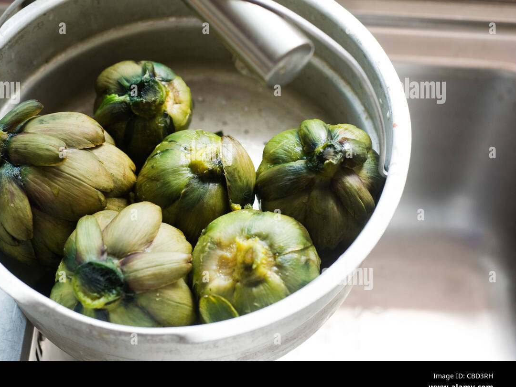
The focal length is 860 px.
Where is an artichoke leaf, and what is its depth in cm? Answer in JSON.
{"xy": [69, 185], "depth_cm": 54.2}
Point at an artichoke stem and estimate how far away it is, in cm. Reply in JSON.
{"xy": [98, 284], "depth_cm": 50.0}
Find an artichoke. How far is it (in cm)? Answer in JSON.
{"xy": [42, 178], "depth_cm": 54.2}
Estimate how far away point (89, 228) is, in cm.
52.3
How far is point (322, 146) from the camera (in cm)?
55.2
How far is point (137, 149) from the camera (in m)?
0.61
